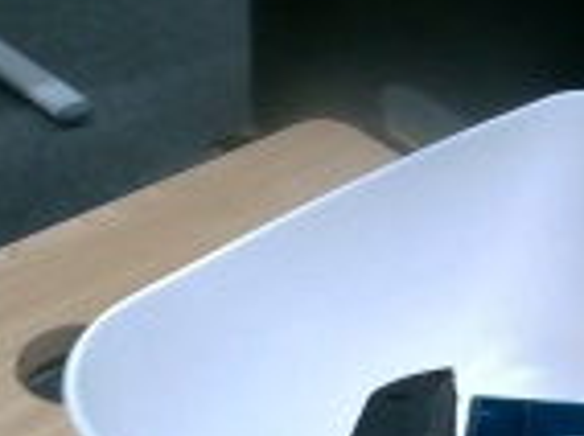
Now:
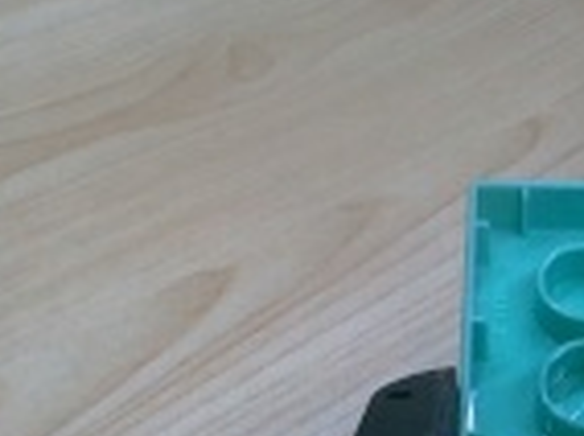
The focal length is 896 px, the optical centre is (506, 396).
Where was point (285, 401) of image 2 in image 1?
out of view
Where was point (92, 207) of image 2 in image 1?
out of view
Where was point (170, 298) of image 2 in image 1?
out of view
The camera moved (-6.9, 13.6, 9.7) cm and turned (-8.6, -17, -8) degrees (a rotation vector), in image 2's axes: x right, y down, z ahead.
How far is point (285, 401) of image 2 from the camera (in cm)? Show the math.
Match in image 1: out of view, so can't triangulate
Depth by eye ≈ 17.0 cm
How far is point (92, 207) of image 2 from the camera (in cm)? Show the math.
Match in image 1: out of view, so can't triangulate
Depth by eye ≈ 19.2 cm
